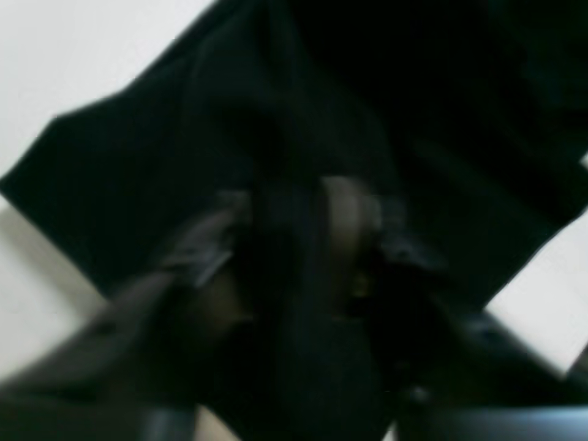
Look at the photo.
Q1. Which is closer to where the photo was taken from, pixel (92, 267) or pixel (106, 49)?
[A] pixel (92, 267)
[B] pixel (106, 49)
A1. [A] pixel (92, 267)

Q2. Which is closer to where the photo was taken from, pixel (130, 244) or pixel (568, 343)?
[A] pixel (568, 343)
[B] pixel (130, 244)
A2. [B] pixel (130, 244)

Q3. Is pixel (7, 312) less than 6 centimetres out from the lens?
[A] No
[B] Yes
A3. [A] No

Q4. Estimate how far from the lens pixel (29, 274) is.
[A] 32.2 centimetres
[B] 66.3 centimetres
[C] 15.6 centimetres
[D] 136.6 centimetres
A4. [C] 15.6 centimetres

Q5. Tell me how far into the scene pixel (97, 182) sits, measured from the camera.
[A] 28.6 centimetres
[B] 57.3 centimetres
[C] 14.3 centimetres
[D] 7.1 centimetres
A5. [C] 14.3 centimetres

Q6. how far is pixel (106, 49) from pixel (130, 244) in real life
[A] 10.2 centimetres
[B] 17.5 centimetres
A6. [A] 10.2 centimetres

